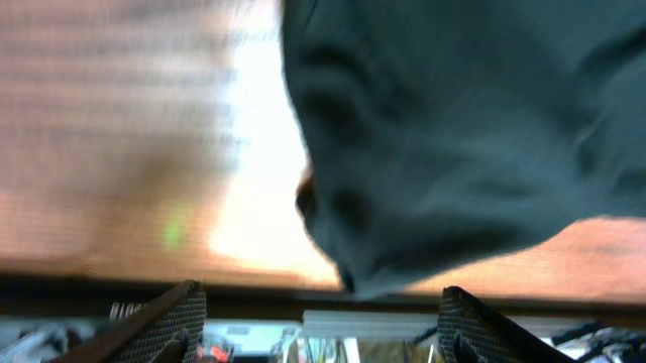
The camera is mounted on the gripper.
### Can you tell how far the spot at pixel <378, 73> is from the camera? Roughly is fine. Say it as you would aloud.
Twelve centimetres.

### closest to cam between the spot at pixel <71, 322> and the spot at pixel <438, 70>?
The spot at pixel <438, 70>.

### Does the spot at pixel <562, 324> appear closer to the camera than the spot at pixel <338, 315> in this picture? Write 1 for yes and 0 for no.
0

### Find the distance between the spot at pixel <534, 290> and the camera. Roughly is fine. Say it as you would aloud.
Twenty-nine centimetres.

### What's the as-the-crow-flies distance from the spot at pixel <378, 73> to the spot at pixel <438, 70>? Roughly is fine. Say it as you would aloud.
Two centimetres.

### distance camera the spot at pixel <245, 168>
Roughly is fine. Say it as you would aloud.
Fifteen centimetres.

